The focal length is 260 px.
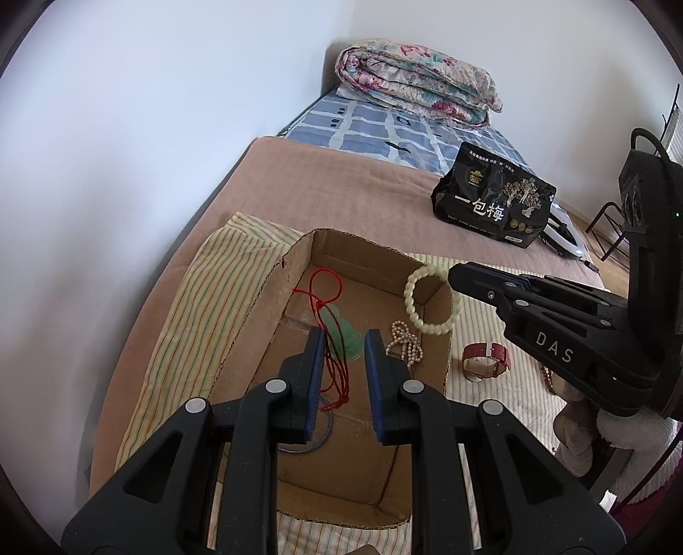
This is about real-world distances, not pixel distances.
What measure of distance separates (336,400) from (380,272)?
151 mm

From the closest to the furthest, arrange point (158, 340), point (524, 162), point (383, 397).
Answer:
1. point (383, 397)
2. point (158, 340)
3. point (524, 162)

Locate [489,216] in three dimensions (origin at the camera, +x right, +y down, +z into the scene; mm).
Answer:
(271, -98, 427)

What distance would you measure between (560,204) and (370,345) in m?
2.35

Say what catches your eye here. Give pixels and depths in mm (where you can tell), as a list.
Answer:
- red-strapped watch (487, 357): 235 mm
- folded floral quilt (418, 81): 860 mm
- open cardboard box (295, 252): 270 mm
- thin bangle (308, 448)
- striped cloth (201, 308): 264 mm
- green jade pendant (345, 327)

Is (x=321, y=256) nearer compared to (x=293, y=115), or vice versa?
(x=321, y=256)

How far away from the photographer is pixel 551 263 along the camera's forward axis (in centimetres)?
45.4

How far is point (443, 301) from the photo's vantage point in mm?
271

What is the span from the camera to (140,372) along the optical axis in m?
0.20

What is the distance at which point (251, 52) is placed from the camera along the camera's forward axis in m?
0.34

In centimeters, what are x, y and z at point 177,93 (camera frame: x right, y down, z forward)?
(-20.6, -21.8, 22.3)

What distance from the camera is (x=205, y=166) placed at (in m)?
0.36

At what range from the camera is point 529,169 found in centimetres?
91.8

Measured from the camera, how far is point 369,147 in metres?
0.62

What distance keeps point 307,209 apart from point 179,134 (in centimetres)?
22.9

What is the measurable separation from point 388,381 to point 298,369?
0.03m

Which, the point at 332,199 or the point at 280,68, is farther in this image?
the point at 280,68

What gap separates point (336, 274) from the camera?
1.054 feet
